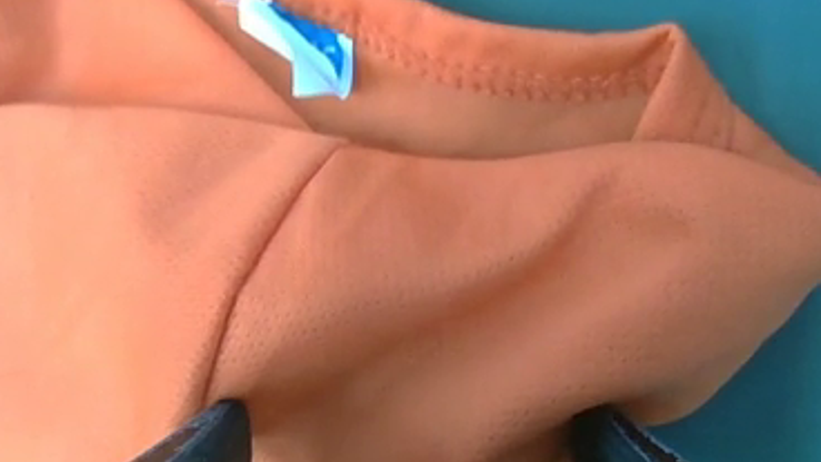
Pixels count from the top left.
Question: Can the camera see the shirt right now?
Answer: Yes

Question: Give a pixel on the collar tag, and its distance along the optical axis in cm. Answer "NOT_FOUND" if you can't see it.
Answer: <295, 43>, 15.3 centimetres

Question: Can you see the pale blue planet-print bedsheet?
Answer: No

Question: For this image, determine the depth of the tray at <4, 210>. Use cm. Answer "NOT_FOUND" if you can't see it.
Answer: NOT_FOUND

